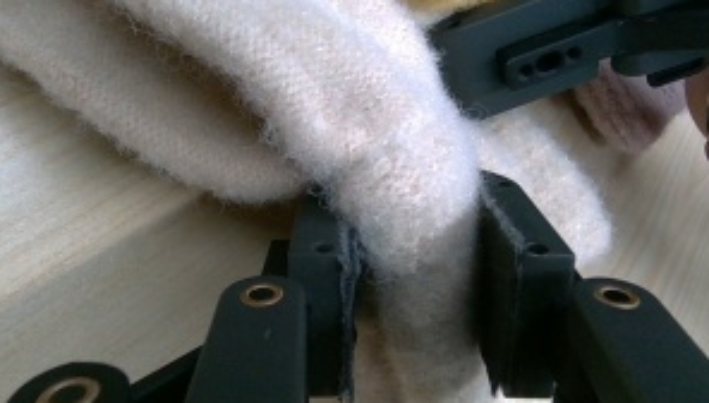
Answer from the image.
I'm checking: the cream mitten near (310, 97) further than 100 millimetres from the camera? no
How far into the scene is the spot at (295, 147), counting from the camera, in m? It's 0.084 metres away.
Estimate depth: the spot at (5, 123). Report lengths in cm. Its depth is about 9.3 centimetres.
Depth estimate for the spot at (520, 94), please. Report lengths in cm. The camera is 9.5 centimetres from the spot at (520, 94).
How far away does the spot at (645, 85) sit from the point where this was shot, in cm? Its depth is about 18.3 centimetres.
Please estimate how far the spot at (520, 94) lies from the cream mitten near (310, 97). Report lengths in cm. Around 4.0 centimetres.
